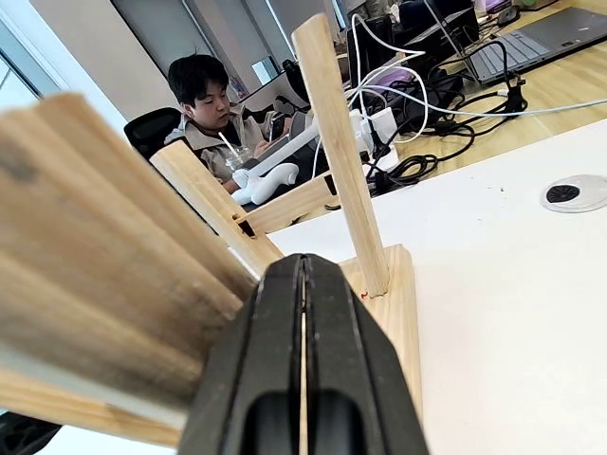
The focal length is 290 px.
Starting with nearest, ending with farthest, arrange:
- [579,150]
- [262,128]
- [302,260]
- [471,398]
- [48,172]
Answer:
1. [48,172]
2. [302,260]
3. [471,398]
4. [579,150]
5. [262,128]

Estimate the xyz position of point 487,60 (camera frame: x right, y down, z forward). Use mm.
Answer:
(430, -430, 669)

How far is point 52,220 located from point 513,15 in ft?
4.29

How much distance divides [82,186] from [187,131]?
1236 mm

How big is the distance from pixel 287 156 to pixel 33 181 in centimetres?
66.9

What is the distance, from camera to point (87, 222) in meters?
0.07

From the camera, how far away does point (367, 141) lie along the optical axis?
0.55m

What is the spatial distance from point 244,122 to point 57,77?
3.366ft

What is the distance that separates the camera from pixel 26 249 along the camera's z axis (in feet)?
0.20

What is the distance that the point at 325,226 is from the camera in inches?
18.85

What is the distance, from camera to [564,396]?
6.64 inches

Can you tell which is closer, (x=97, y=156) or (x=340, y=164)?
(x=97, y=156)

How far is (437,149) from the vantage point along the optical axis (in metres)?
0.50

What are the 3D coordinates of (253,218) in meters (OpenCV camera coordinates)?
(-0.045, -0.024, 0.262)

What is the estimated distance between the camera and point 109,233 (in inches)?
2.90

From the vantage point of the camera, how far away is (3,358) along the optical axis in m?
0.06

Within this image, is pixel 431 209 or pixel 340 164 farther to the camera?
pixel 431 209

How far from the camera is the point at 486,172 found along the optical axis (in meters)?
0.37

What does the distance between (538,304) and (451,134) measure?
39.2cm

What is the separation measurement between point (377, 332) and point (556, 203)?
0.31 meters

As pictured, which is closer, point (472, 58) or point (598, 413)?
point (598, 413)

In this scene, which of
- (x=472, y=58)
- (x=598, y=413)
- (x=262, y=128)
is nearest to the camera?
(x=598, y=413)

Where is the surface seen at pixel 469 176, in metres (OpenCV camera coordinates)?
(0.219, -0.090, 0.381)
